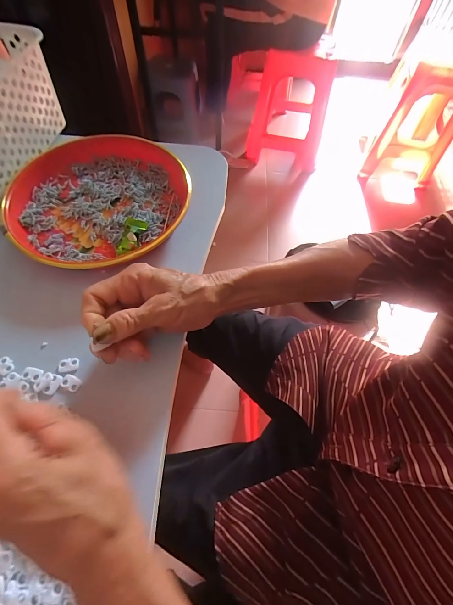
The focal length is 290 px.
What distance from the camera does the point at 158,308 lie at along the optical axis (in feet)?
0.761

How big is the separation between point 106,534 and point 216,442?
0.794 m

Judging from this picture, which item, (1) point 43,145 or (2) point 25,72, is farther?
(1) point 43,145

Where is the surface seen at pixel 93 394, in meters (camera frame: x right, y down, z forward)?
(-0.120, 0.082, 0.259)

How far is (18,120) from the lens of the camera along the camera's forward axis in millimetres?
346

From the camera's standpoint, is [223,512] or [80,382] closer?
[80,382]

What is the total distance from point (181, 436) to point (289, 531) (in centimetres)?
64.2

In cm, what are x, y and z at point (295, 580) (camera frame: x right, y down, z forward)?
(7.3, 29.8, 31.5)

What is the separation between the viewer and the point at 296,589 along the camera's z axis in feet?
1.024

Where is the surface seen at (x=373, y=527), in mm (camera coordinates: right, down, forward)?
(124, 189, 247)

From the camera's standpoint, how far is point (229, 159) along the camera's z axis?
152.5 centimetres

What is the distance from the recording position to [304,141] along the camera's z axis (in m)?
1.504

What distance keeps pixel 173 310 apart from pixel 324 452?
0.737 feet

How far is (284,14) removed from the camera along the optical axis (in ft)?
3.434

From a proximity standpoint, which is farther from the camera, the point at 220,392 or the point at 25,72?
the point at 220,392

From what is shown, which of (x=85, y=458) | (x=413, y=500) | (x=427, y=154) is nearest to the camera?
(x=85, y=458)

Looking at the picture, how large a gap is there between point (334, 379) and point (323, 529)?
0.169 meters

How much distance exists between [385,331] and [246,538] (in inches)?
36.81

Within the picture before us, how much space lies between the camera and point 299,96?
159.8cm

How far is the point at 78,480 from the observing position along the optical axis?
0.519 feet

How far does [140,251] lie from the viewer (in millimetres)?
305

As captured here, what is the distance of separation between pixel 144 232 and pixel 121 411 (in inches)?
7.91

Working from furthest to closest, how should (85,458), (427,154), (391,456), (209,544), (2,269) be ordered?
(427,154) > (209,544) > (2,269) > (391,456) > (85,458)
